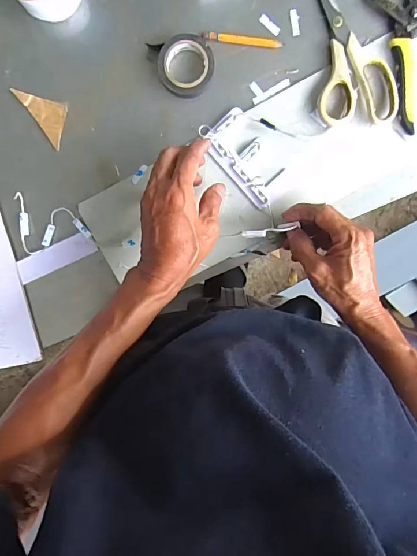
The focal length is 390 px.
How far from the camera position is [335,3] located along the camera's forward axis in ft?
1.407

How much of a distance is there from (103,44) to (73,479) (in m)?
0.437

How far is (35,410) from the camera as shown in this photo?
1.079 feet

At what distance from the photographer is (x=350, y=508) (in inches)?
8.37

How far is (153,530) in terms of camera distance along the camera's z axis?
21.9cm

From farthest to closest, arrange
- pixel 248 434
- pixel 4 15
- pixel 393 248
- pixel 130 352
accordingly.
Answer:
pixel 393 248 > pixel 4 15 > pixel 130 352 > pixel 248 434

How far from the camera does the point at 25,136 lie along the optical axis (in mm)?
455

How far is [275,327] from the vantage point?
361 millimetres

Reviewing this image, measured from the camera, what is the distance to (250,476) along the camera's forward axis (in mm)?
241

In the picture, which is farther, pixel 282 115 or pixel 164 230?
pixel 282 115

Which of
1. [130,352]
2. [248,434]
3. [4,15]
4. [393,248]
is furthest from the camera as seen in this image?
[393,248]

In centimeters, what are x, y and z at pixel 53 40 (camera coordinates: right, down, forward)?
(-17.4, -26.6, 44.2)

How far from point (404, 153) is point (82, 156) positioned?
1.236ft

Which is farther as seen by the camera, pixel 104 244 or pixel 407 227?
pixel 407 227

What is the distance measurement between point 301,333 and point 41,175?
1.133 ft

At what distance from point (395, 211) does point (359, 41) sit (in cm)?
89.2

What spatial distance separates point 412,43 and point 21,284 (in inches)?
20.62

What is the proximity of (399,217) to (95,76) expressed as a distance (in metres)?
1.055

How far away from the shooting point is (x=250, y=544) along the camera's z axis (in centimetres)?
20.9

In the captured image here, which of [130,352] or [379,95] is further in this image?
[379,95]

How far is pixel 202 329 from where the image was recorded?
0.358 m

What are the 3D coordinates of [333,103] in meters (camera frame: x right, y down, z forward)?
(0.141, -0.197, 0.445)

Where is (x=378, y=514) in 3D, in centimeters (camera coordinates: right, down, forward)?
(10.7, 14.9, 24.9)
